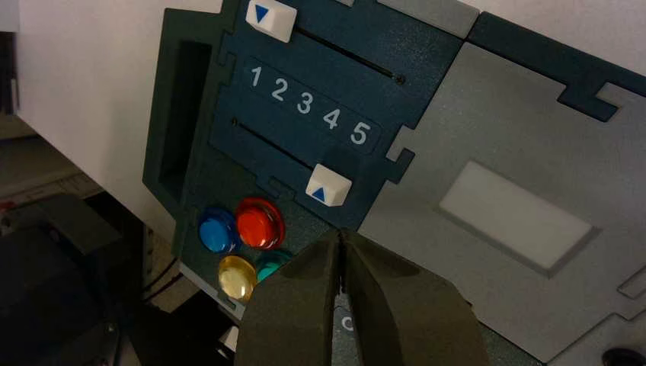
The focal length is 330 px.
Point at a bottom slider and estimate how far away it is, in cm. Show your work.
Location: (327, 185)
Endpoints: (320, 202), (336, 172)
Span in the image = √((336 − 320)² + (202 − 172)²) = 34 px
Real span ≈ 1.6 cm
Distance from the camera = focal length × real span ÷ span in the image = 330 × 1.6 ÷ 34 = 15.5 cm
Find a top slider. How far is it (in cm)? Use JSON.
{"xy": [270, 19], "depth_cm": 13.3}
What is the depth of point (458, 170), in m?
0.13
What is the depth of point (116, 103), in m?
0.35
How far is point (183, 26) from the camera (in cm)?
17.2
